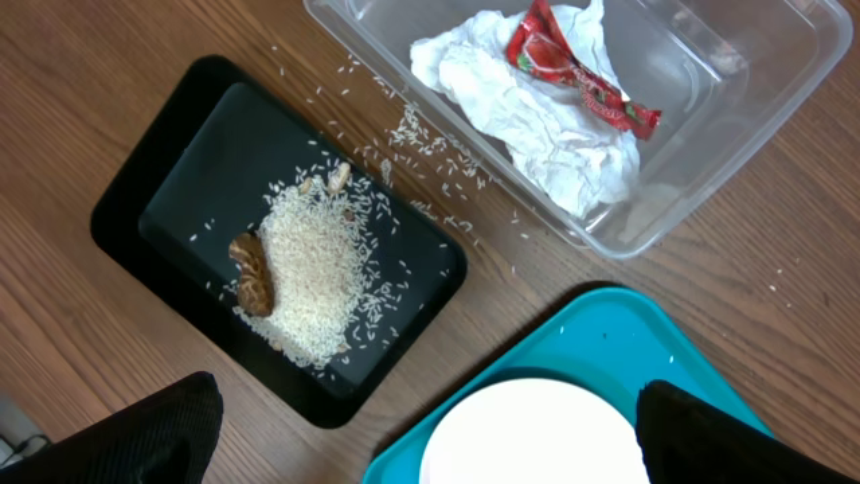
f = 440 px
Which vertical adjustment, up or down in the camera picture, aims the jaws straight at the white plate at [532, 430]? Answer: Down.
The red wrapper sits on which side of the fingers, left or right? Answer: Right.
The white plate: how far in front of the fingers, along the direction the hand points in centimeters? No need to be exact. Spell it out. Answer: Nineteen centimetres.
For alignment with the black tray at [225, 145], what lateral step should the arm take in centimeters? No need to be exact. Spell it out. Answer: Eighteen centimetres to the left.
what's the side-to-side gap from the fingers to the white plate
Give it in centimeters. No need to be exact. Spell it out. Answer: Eight centimetres to the right.
